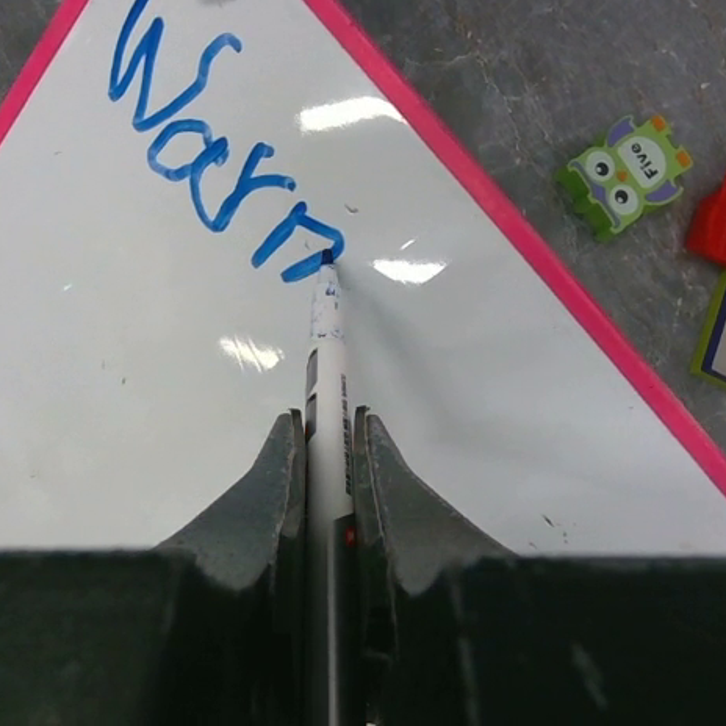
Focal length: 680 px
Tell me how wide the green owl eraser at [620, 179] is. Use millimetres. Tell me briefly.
The physical width of the green owl eraser at [620, 179] comes out to 47mm.

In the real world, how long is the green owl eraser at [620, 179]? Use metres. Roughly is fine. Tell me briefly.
From one end to the other, the green owl eraser at [620, 179] is roughly 0.07m.

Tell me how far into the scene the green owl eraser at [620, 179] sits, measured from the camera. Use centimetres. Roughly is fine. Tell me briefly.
Looking through the camera, the green owl eraser at [620, 179] is about 38cm away.

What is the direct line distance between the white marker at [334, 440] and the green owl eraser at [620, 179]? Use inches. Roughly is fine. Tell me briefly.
Going straight from the white marker at [334, 440] to the green owl eraser at [620, 179] covers 13in.

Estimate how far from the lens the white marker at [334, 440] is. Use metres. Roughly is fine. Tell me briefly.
From the viewpoint of this photo, the white marker at [334, 440] is 0.12m away.

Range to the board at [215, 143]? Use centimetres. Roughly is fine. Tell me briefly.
The board at [215, 143] sits 18cm from the camera.

